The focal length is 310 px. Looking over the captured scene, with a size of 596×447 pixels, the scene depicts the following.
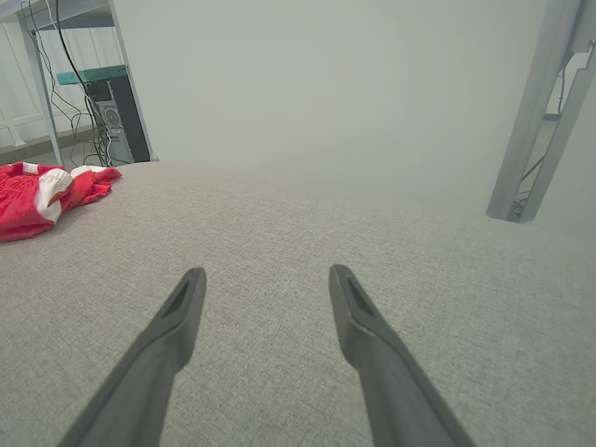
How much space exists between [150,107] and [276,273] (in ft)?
3.009

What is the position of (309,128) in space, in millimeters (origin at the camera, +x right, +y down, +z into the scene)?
(21, -198, 664)

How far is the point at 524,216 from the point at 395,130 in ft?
0.835

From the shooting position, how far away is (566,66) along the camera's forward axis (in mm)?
442

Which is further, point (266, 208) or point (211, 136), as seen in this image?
point (211, 136)

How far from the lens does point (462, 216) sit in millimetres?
283

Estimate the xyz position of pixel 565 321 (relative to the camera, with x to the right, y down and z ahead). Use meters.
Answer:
(0.138, 0.051, 0.166)

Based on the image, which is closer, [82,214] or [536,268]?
[536,268]

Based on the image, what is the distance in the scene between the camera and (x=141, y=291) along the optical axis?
0.188 meters

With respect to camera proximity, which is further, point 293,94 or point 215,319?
point 293,94

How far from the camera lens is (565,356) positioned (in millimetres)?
146

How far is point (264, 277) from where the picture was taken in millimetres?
200

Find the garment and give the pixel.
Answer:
(9,202)

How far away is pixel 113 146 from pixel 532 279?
1.854 meters

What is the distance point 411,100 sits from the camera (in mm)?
546

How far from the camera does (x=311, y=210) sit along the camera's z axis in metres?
0.301

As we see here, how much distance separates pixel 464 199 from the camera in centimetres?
57.0

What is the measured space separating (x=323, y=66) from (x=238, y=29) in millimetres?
212

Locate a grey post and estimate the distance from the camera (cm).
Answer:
[549, 105], 46.7 cm
